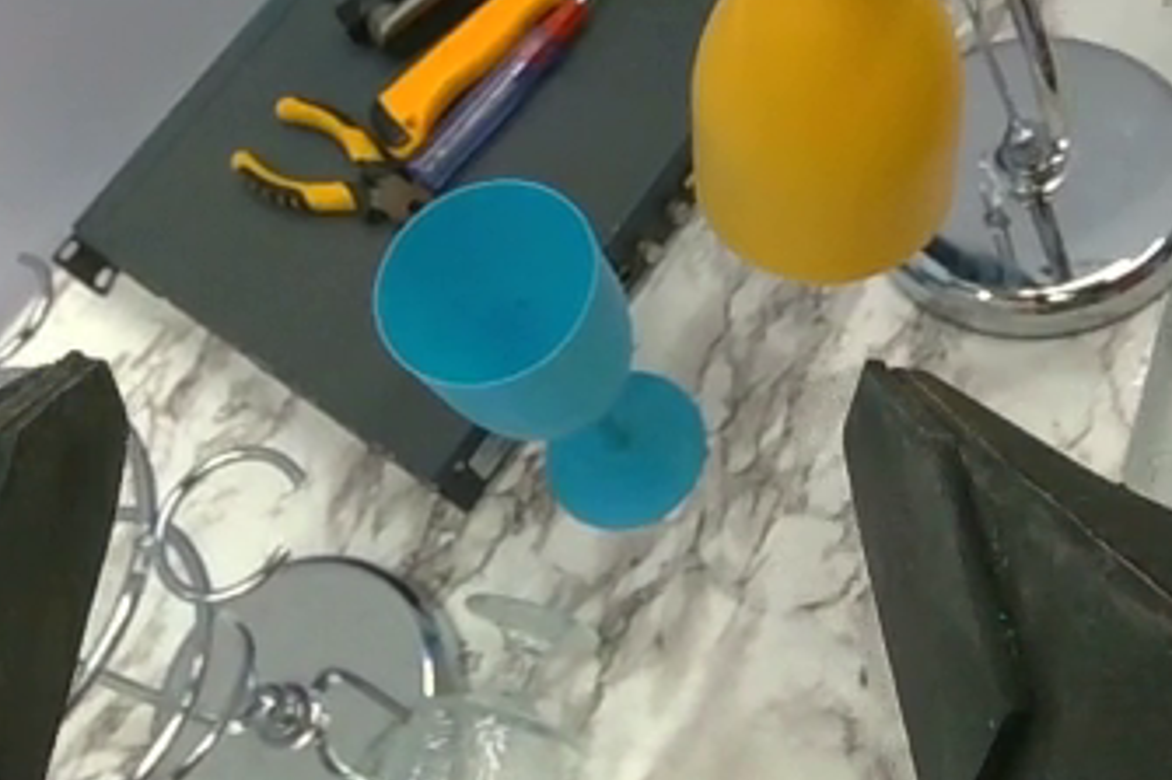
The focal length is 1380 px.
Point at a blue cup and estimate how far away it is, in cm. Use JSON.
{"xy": [505, 309], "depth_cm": 54.7}
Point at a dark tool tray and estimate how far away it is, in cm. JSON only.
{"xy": [271, 281], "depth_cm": 68.2}
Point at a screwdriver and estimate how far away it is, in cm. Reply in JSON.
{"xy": [537, 54], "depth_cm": 67.9}
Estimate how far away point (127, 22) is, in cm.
77.2
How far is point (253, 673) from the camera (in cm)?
59.6
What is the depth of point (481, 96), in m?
0.678
